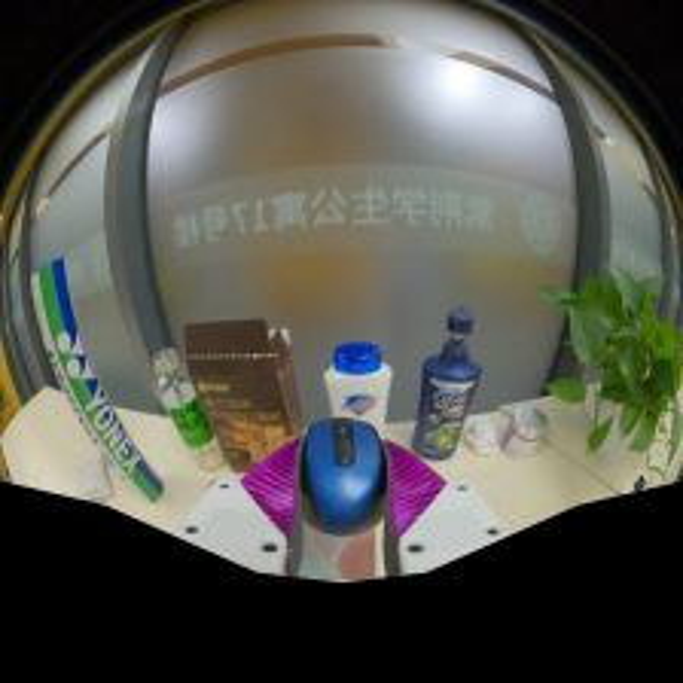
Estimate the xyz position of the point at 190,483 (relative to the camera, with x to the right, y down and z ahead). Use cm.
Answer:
(-25.1, 23.6, 34.0)

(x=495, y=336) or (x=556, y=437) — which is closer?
(x=556, y=437)

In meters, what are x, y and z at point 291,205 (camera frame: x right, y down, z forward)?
(-0.083, -0.221, 0.392)

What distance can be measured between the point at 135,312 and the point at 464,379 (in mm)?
570

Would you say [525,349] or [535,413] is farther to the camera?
[525,349]

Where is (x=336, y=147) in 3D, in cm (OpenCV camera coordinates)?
(-0.8, -30.9, 34.5)

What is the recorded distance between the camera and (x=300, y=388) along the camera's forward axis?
1.838 feet

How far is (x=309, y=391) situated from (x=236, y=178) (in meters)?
0.447

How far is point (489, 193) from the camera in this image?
0.366 meters

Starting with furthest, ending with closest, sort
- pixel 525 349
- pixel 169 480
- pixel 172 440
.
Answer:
pixel 525 349 > pixel 172 440 > pixel 169 480

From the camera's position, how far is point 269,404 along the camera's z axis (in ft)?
0.977

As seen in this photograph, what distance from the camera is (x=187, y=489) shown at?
329 mm

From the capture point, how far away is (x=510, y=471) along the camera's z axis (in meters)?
0.329

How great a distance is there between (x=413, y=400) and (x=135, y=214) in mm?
713

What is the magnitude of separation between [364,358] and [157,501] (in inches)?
16.17

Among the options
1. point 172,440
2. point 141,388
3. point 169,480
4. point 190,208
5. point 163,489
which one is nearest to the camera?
point 163,489

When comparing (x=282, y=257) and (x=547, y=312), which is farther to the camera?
(x=547, y=312)

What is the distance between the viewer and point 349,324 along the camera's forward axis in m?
0.490

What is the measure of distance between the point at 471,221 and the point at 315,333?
355 millimetres

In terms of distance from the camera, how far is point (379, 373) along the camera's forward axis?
0.303m

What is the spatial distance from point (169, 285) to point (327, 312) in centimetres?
33.5

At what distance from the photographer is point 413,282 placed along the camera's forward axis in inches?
17.76

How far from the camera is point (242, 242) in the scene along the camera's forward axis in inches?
16.55
